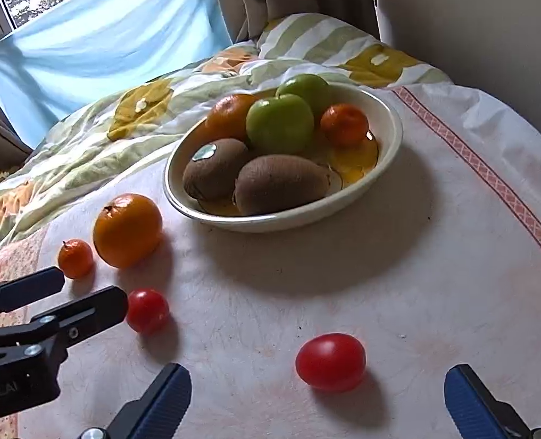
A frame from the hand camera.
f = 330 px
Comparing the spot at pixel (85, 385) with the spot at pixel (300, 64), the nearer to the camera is the spot at pixel (85, 385).
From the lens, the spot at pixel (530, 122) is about 619 millimetres away.
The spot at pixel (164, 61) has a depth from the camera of 1325 millimetres.
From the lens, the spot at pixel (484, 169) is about 227 millimetres away.
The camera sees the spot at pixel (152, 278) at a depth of 240 millimetres.
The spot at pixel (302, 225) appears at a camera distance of 233 millimetres.
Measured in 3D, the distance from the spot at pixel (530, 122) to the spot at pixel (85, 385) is 981 millimetres.
